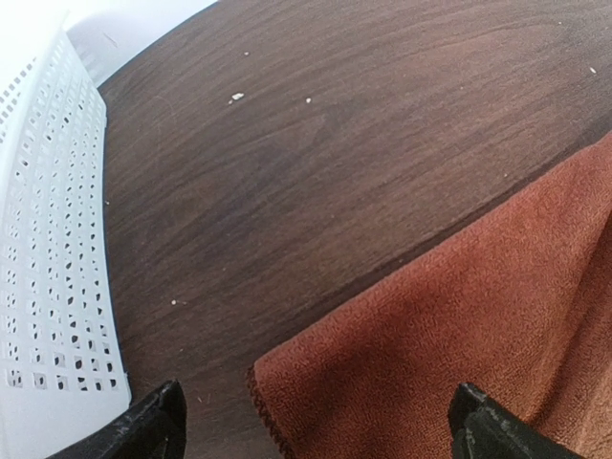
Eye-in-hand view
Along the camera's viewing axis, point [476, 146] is 6 in out.
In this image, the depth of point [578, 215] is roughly 4 in.
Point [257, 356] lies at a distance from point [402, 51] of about 8 in.
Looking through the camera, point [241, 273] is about 6 in away.
